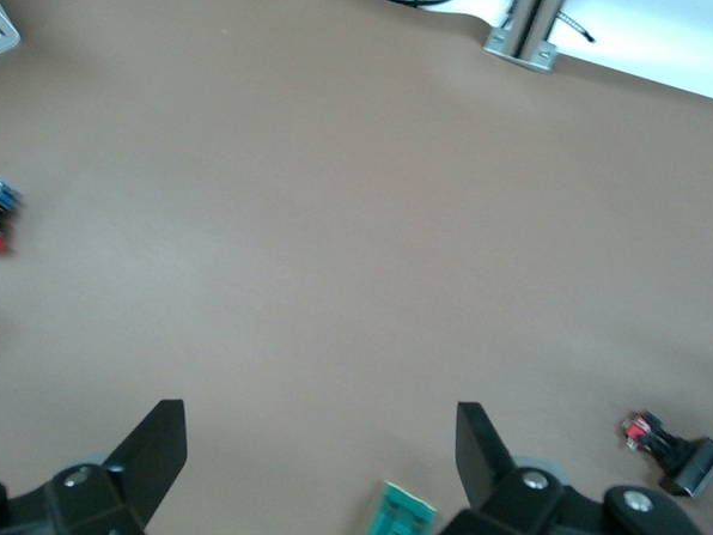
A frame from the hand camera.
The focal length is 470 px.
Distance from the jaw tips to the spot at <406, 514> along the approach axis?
0.211 meters
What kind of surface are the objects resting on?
A plain, smooth beige surface.
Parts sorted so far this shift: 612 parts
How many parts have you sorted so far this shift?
612 parts
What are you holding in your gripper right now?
Nothing; the gripper is empty.
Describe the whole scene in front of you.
My two black gripper fingers are open over a mostly bare, beige surface, with part of a teal object between them at the bottom edge. A small black object with a red part lies at the lower right, and a blue, black and red item is cut off at the left edge. At the top, a metal post is fixed near the edge of the surface, with a bright white area beyond it.
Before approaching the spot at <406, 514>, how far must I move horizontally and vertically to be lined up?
right by 0.058 meters, then down by 0.178 meters
